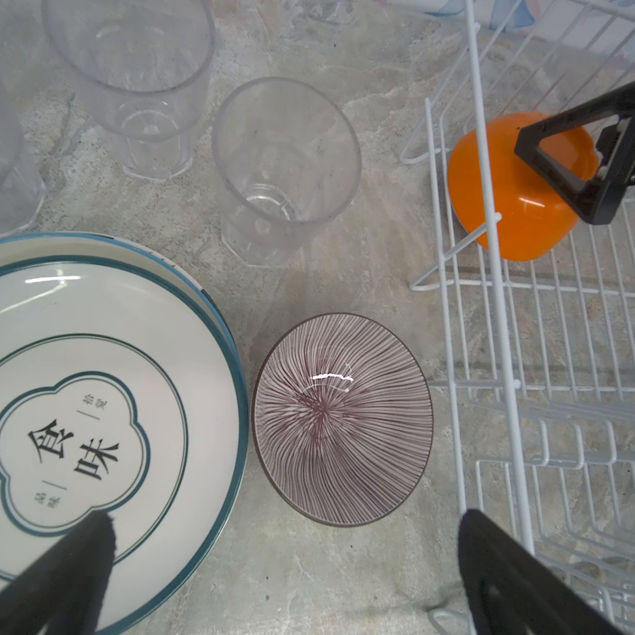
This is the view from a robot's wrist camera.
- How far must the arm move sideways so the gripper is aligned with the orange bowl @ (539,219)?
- 0.193 metres right
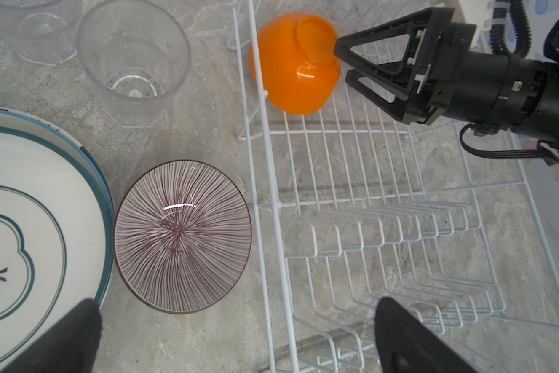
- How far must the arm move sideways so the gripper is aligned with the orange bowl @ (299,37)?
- 0.067 metres right
